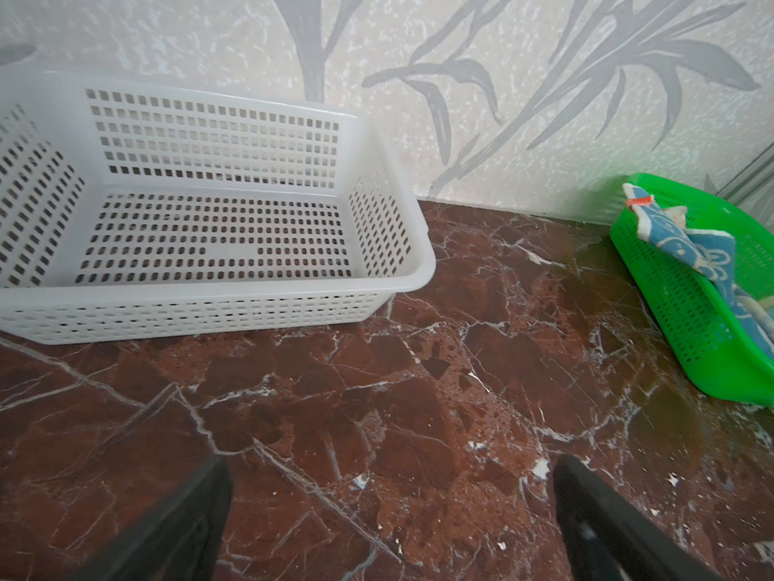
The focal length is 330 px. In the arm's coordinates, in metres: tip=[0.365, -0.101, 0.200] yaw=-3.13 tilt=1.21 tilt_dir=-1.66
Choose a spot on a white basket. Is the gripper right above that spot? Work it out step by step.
White basket: pixel (137, 208)
Where the gripper would land: (317, 551)
Gap right in the image ~ -0.238 m
Gap up in the image ~ 0.279 m
Image right, in the arm's axes = (cos(yaw), sin(yaw)) = (cos(-3.13), sin(-3.13)) = (-1.000, -0.012)
Image up, in the arm's axes = (-sin(yaw), cos(yaw)) = (0.012, -1.000)
Move = gap right * image right + gap up * image up = -0.238 * (-1.000, -0.012) + 0.279 * (0.012, -1.000) = (0.241, -0.276) m
Target = tip + move = (0.365, -0.101) + (0.241, -0.276) = (0.606, -0.377) m
Distance to move = sqrt(0.241**2 + (-0.276)**2) = 0.366 m
Lined up (within 0.02 m)? 0.366 >= 0.02, so no
